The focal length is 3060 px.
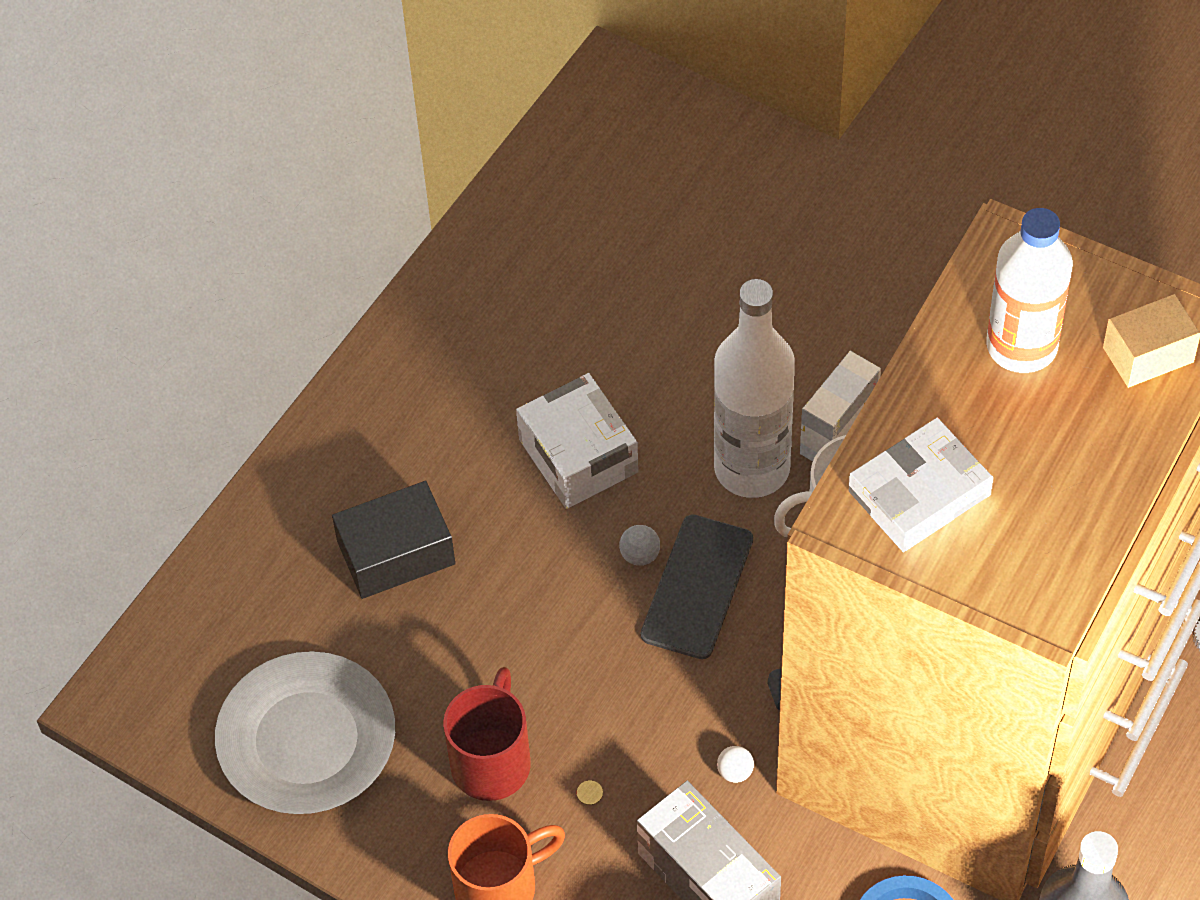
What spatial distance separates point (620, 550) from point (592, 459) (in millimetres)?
93

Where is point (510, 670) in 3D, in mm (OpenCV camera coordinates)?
(-86, 212, 2941)

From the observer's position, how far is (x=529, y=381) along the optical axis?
3.116 m

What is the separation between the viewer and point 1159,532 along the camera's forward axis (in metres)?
2.503

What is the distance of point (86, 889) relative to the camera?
3.582 m

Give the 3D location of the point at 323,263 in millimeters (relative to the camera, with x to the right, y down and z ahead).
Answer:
(-365, -246, 4046)

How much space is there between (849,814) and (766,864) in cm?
11.4

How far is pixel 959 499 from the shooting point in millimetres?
2451

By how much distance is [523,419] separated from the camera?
3023 millimetres

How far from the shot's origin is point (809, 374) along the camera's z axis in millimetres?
3110

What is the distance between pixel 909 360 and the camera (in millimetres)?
2556

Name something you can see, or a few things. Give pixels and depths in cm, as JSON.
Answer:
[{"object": "bottle", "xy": [1029, 294], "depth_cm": 245.1}, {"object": "box", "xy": [920, 484], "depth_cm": 245.7}]

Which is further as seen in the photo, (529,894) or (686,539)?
(686,539)

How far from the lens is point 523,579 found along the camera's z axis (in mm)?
2994

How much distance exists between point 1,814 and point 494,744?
38.27 inches

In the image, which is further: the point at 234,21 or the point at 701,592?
the point at 234,21

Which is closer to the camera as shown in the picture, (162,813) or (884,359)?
(884,359)

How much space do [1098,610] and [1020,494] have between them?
113mm
